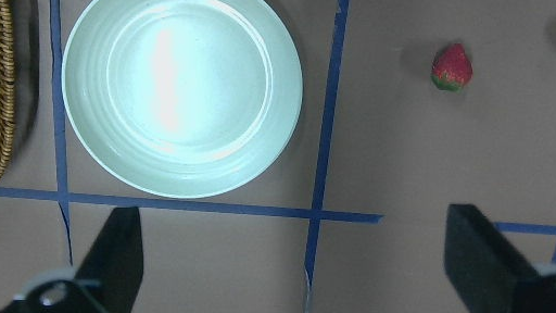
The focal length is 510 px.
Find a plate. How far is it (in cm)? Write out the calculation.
Pixel: (184, 82)
Opposite edges: (62, 82), (301, 82)
Apparent size = 301 − 62 = 239 px
Physical size ≈ 19.6 cm
Distance from the camera = focal length × physical size / apparent size = 510 × 19.6 / 239 = 41.8 cm
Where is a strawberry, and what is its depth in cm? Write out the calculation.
Pixel: (451, 71)
Opposite edges: (442, 52), (460, 88)
Apparent size = √((460 − 442)² + (88 − 52)²) = 40 px
Physical size ≈ 3.3 cm
Distance from the camera = focal length × physical size / apparent size = 510 × 3.3 / 40 = 42.1 cm
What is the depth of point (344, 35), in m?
0.425
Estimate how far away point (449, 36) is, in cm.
42.5
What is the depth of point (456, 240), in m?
0.136
